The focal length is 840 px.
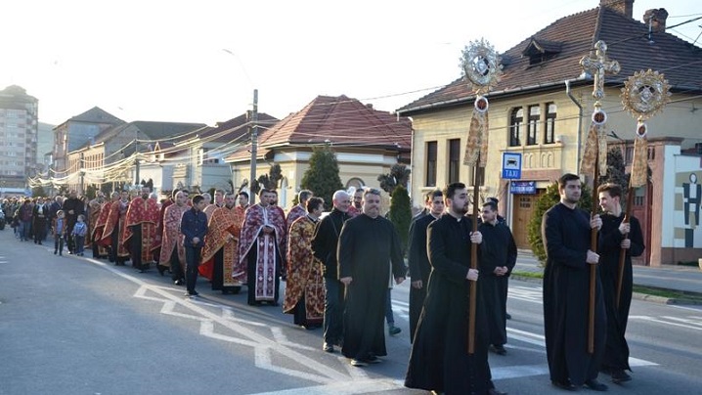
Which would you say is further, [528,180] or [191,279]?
[528,180]

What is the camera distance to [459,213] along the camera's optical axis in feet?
24.2

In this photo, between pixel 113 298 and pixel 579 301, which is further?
pixel 113 298

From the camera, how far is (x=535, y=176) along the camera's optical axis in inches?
1234

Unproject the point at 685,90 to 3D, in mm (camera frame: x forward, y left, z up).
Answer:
(29641, -11864, 3793)

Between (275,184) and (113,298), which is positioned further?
(275,184)

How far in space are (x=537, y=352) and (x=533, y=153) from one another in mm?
22552

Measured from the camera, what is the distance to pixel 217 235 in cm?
1548

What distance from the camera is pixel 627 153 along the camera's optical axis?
26.7 m

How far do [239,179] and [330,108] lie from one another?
8.39m

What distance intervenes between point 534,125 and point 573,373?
81.5ft

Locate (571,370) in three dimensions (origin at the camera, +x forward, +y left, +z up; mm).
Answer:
(7648, -2016, -1578)

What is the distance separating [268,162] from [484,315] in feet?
137

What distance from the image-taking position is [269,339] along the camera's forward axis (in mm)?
10125

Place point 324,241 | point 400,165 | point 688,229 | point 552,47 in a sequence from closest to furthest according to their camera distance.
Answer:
1. point 324,241
2. point 688,229
3. point 552,47
4. point 400,165

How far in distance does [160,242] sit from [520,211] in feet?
58.2

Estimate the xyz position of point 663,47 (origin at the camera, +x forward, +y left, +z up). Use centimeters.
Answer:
(3238, -1209, 581)

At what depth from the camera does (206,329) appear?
35.4ft

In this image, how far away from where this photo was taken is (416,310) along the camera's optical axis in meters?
9.52

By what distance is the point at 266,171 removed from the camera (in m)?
50.2

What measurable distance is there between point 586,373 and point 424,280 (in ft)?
7.47

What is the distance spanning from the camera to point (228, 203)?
15477 mm

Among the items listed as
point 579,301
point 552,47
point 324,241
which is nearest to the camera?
point 579,301
